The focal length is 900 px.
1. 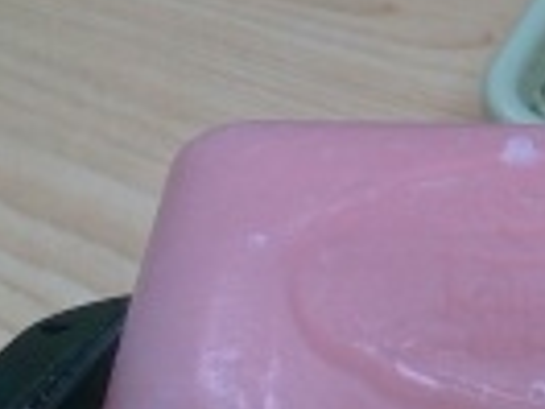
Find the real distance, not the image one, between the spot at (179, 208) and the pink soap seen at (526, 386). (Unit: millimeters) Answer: roughly 39mm
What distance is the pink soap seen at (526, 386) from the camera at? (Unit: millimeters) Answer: roughly 70mm
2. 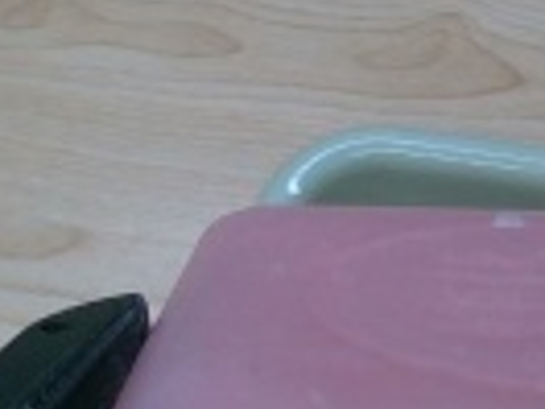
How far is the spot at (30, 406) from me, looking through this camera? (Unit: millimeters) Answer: roughly 76mm
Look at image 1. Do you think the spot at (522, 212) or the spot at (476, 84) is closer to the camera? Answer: the spot at (522, 212)
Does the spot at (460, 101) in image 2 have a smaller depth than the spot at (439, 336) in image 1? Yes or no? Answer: no
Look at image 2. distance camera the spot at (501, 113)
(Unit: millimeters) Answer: roughly 192mm
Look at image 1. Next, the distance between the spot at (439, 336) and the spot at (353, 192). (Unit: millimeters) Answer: roughly 19mm
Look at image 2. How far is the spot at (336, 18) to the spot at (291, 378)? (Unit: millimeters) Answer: roughly 154mm
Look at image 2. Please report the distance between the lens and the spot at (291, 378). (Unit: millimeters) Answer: roughly 77mm
